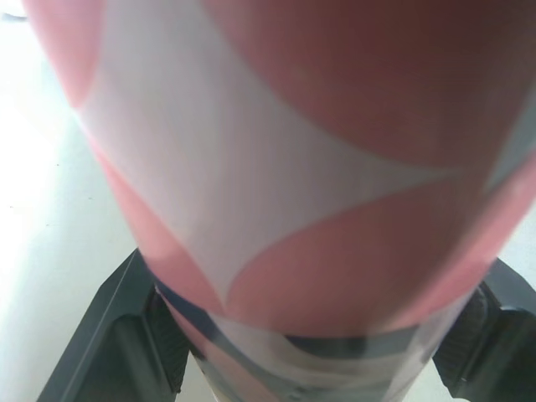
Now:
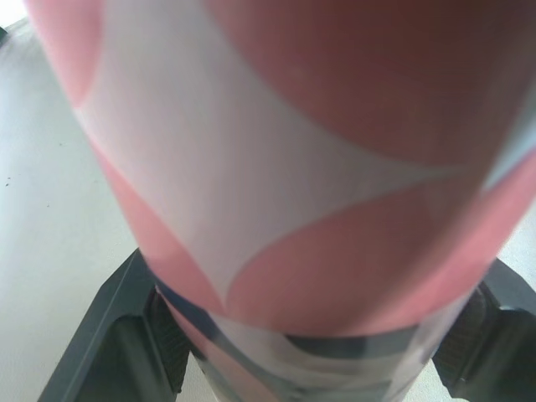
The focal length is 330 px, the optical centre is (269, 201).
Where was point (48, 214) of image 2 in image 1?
[43, 239]
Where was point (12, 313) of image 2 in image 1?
[13, 336]
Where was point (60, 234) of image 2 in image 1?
[55, 258]
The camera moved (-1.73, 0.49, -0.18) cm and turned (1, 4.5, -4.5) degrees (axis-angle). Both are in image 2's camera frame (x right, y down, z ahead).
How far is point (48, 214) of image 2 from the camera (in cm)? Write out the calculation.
Match in image 1: (43, 239)
Lens distortion: small
With the camera's turn undone = (43, 239) rotated by (-1, -4.5, 4.5) degrees = (0, 227)
Disparity in x = 0 - 48 = -48 px
Pixels from centre = 0 - 269 = -269 px
Depth = (focal length * move right - pixels from centre * move ahead) / disparity = (330 * (-1.73) - (-269) * (-0.18)) / (-48) = (-570.9 - 48.42) / (-48) = -619.32 / (-48) = 12.9 cm
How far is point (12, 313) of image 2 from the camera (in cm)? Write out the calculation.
Match in image 1: (13, 336)
Lens distortion: small
With the camera's turn undone = (13, 336) rotated by (-1, -4.5, 4.5) degrees = (-45, 329)
Disparity in x = -45 - 12 = -57 px
Pixels from centre = -45 - 269 = -314 px
Depth = (focal length * move right - pixels from centre * move ahead) / disparity = (330 * (-1.73) - (-314) * (-0.18)) / (-57) = (-570.9 - 56.52) / (-57) = -627.42 / (-57) = 11.0 cm
